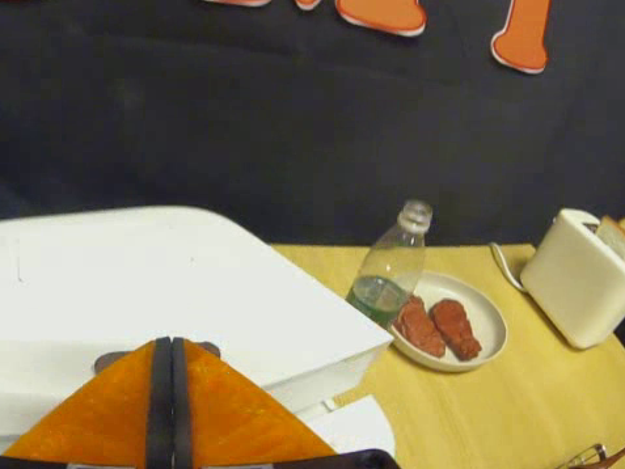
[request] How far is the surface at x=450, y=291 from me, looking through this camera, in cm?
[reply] 63 cm
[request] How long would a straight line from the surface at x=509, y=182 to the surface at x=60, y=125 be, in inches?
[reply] 34 in
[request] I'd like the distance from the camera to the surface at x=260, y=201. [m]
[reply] 0.70 m
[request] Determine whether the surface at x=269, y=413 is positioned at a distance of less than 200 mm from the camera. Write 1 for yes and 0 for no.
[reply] 1
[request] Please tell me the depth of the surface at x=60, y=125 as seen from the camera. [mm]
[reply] 545 mm
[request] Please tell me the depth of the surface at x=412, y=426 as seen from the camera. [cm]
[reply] 41 cm
